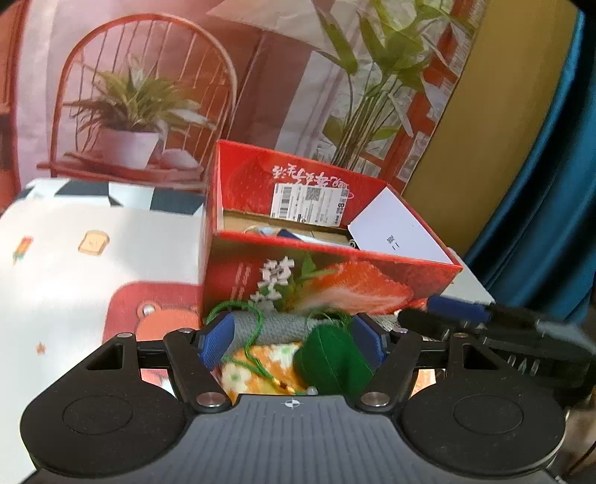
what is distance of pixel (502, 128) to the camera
54.3 cm

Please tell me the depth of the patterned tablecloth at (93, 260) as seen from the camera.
24.1 cm

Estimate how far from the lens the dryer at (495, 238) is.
can't see any dryer

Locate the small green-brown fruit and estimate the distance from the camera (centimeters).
not in frame

